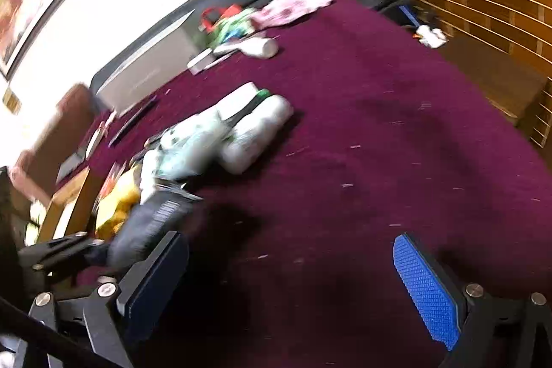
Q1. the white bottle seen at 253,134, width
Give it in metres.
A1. 0.034 m

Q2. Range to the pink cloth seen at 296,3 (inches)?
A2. 17.5 in, roughly.

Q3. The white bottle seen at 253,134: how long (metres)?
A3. My estimate is 0.088 m.

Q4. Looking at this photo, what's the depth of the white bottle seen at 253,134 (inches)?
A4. 9.2 in from the camera.

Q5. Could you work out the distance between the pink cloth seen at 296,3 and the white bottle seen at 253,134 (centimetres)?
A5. approx 35.8 cm

